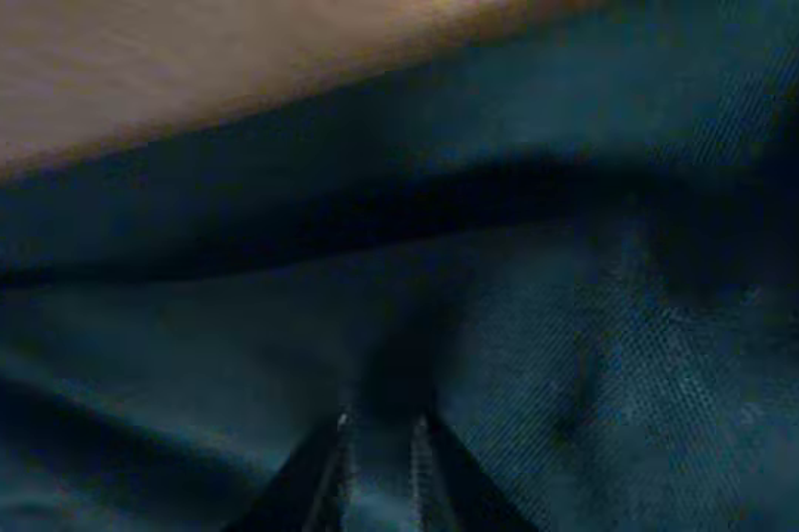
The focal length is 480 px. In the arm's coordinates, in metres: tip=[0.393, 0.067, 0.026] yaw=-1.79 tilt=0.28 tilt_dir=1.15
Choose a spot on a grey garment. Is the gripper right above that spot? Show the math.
Grey garment: at (645, 404)
Spot straight below the gripper: (401, 387)
Error right in the picture ~ 0.052 m
Error up in the picture ~ 0.002 m
Picture right, in the arm's axes = (cos(yaw), sin(yaw)) = (cos(-1.79), sin(-1.79)) = (-0.217, -0.976)
Picture up, in the arm's axes = (-sin(yaw), cos(yaw)) = (0.976, -0.217)
Move = error right * picture right + error up * picture up = 0.052 * (-0.217, -0.976) + 0.002 * (0.976, -0.217) = (-0.009, -0.051) m
New position = tip + move = (0.393, 0.067) + (-0.009, -0.051) = (0.384, 0.016) m
Distance to move = sqrt((-0.009)**2 + (-0.051)**2) = 0.052 m
Lined up (within 0.02 m)? 0.052 >= 0.02, so no
